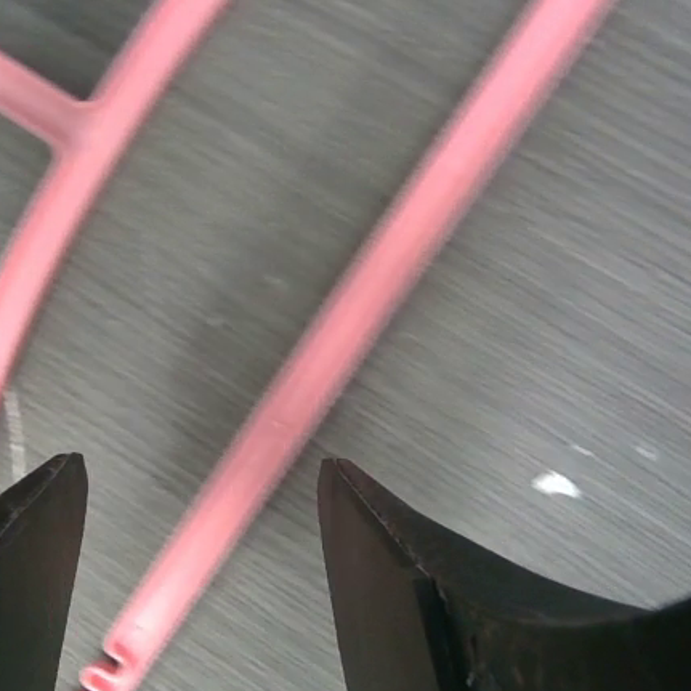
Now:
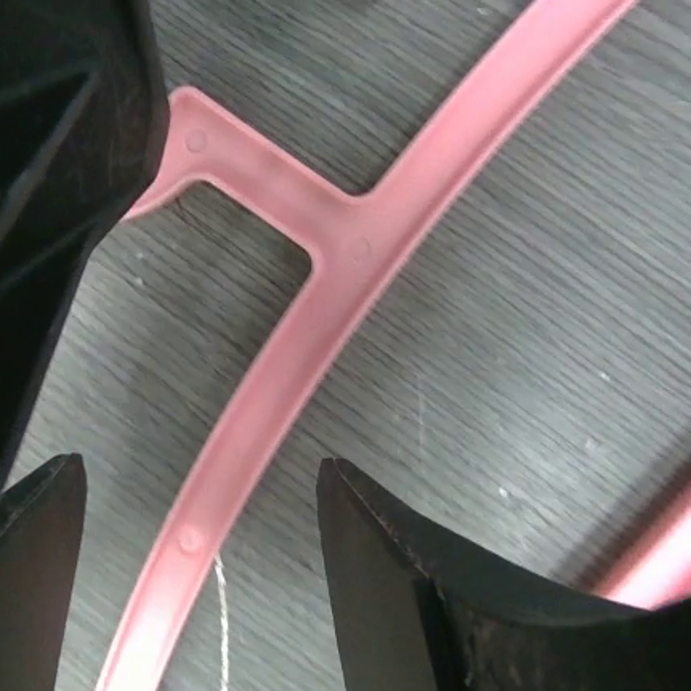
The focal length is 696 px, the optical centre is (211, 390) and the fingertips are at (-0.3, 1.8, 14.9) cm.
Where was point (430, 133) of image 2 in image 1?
[136, 55]
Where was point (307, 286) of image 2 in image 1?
[54, 170]
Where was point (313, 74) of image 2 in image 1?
[56, 21]
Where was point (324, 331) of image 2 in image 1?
[70, 204]
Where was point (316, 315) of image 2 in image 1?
[63, 192]
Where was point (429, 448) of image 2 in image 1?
[158, 292]
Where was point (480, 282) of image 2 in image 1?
[181, 162]
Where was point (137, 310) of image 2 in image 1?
out of view
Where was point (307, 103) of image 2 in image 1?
[52, 41]
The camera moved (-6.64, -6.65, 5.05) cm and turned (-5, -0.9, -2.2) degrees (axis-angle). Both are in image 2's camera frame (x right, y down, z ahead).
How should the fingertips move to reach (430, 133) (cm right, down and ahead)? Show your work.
In image 1: (136, 55)
Lens distortion: small
With the camera's turn undone = (136, 55) rotated by (5, 0.9, 2.2) degrees = (158, -25)
Parallax in x = 158 - 430 = -272 px
Pixels from centre = 158 - 211 = -53 px
Depth = (focal length * move right - pixels from centre * move ahead) / parallax = (696 * (-6.64) - (-53) * 5.05) / (-272) = (-4621.44 - (-267.65)) / (-272) = -4353.79 / (-272) = 16.0 cm
Right of the camera = (x - centre x) * depth / focal length = (430 - 211) * 16.0 / 696 = 5.0 cm
Down from the camera = (y - centre y) * depth / focal length = (133 - 390) * 16.0 / 696 = -5.9 cm
From the fingertips = (right, down, depth) - fingertips = (5.0, -5.9, 16.0) - (-0.3, 1.8, 14.9) = (5.3, -7.7, 1.1) cm
Between the fingers? no
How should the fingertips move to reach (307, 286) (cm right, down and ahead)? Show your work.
In image 1: (54, 170)
Lens distortion: small
With the camera's turn undone = (54, 170) rotated by (5, 0.9, 2.2) degrees = (71, 96)
Parallax in x = 71 - 307 = -236 px
Pixels from centre = 71 - 211 = -140 px
Depth = (focal length * move right - pixels from centre * move ahead) / parallax = (696 * (-6.64) - (-140) * 5.05) / (-236) = (-4621.44 - (-707)) / (-236) = -3914.44 / (-236) = 16.6 cm
Right of the camera = (x - centre x) * depth / focal length = (307 - 211) * 16.6 / 696 = 2.3 cm
Down from the camera = (y - centre y) * depth / focal length = (286 - 390) * 16.6 / 696 = -2.5 cm
From the fingertips = (right, down, depth) - fingertips = (2.3, -2.5, 16.6) - (-0.3, 1.8, 14.9) = (2.6, -4.3, 1.7) cm
Between the fingers? no
